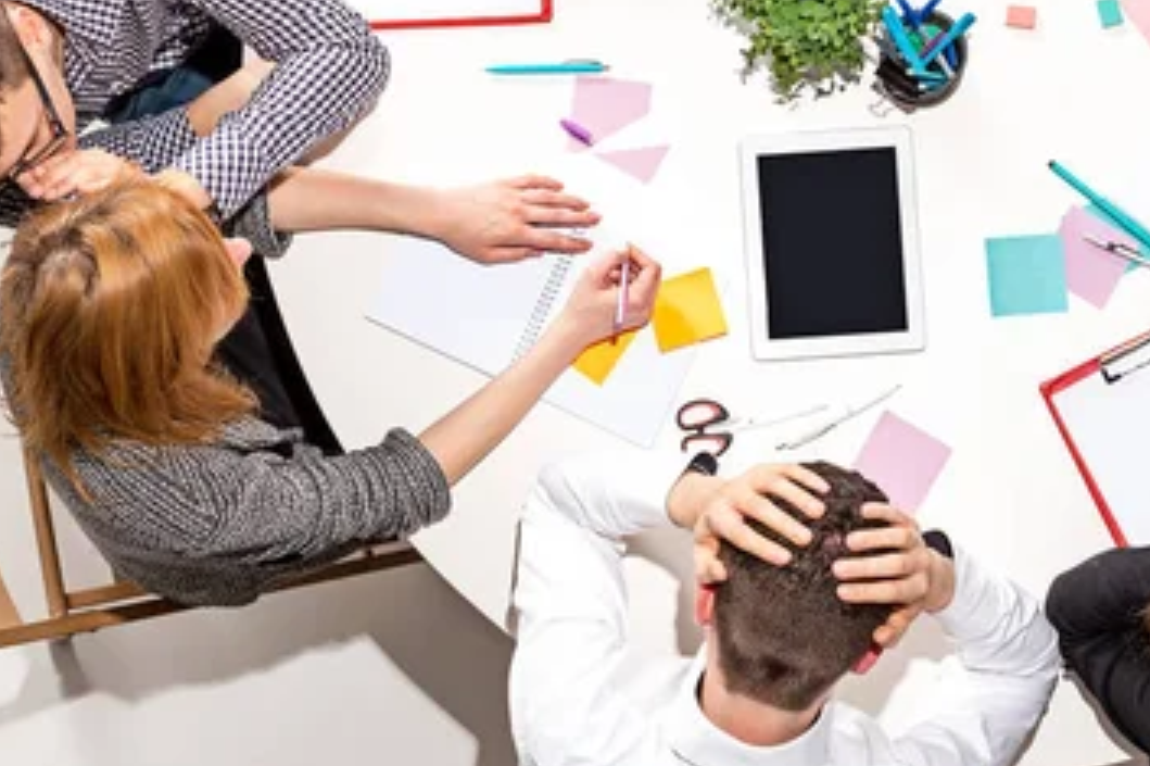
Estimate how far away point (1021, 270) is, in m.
1.78
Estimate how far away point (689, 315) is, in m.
1.77
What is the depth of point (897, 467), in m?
1.75
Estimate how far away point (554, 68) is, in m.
1.79
